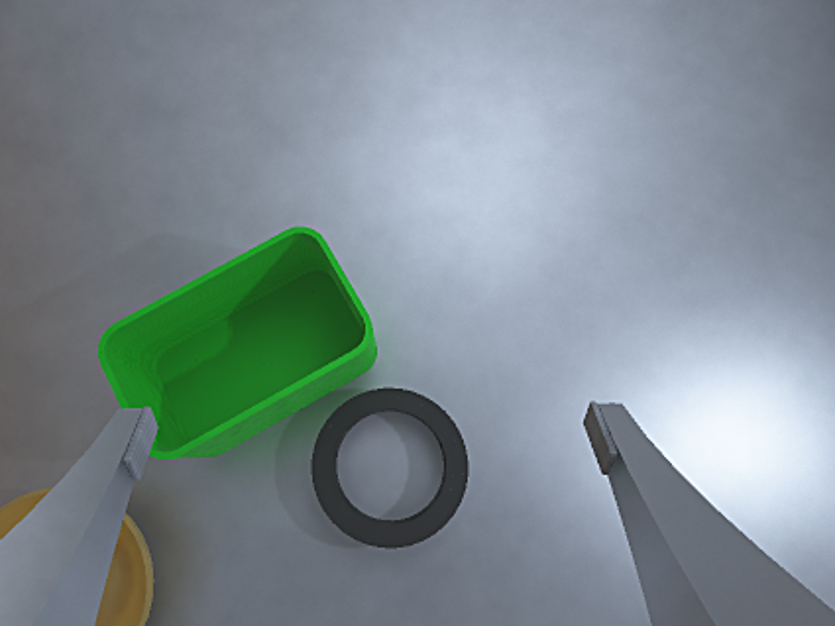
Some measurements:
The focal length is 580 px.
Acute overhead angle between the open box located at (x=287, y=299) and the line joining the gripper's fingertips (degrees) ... 29
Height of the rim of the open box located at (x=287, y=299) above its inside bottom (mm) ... 78
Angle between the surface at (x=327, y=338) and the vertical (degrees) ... 90
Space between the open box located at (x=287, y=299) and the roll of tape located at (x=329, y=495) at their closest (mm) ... 14
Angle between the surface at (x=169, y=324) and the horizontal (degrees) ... 90
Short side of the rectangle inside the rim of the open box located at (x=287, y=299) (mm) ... 83
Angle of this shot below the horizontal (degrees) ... 77
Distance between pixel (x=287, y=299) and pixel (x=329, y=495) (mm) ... 146
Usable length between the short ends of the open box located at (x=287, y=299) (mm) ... 147
